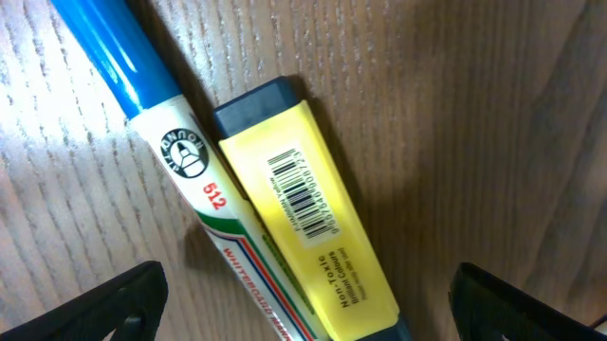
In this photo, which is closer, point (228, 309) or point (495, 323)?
point (495, 323)

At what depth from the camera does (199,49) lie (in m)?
0.085

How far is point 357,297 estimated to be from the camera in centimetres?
9.4

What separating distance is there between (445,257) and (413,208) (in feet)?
0.077

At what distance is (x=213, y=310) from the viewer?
11.4 cm

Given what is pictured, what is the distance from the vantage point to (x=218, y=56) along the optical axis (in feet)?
0.282

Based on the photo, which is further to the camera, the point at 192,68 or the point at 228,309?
the point at 228,309

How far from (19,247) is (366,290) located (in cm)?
11.6

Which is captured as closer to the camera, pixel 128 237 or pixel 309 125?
pixel 309 125

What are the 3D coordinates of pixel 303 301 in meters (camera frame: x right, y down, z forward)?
(-0.001, 0.041, 0.096)

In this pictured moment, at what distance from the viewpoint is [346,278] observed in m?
0.092

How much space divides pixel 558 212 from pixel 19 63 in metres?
0.173

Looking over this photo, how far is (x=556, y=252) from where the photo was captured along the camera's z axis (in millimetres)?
109

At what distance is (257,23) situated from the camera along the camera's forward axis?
84 millimetres

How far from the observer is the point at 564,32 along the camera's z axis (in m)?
0.087

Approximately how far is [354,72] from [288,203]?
0.042 meters

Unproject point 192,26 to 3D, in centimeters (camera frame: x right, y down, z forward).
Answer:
(-3.1, -4.0, 8.3)

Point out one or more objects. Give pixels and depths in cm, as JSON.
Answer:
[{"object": "yellow highlighter", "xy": [304, 208], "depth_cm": 8.5}, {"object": "blue whiteboard marker", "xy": [181, 162], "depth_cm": 8.1}]
